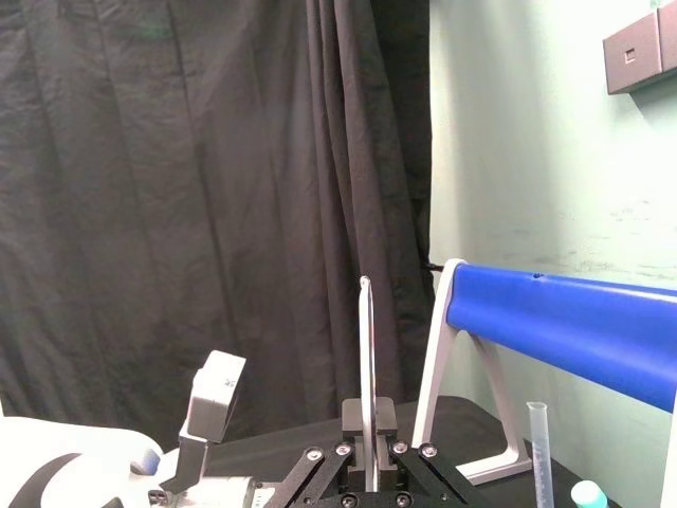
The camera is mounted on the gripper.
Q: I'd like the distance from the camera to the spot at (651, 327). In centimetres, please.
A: 25.1
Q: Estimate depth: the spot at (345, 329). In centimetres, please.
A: 98.5
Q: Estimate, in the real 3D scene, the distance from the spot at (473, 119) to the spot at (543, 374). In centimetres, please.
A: 65.1
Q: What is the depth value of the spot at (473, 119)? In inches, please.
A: 42.3
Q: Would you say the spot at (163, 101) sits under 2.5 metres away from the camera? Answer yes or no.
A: yes
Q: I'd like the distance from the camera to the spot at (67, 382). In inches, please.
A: 45.5
